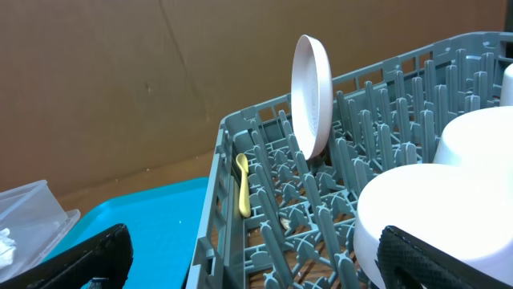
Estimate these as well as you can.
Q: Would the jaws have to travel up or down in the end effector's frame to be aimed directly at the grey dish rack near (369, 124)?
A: It's down in the gripper's frame.
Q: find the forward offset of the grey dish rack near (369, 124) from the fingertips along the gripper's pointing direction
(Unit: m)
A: Close to 0.272 m.
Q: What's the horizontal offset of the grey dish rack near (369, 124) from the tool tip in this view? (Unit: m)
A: Looks like 0.161 m to the right.
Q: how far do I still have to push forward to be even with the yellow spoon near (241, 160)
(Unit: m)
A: Looks like 0.344 m.
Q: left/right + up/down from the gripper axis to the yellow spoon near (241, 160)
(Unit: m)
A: Move 0.025 m to the left and 0.152 m down.
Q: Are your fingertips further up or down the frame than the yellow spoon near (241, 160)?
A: The fingertips are further down in the frame.
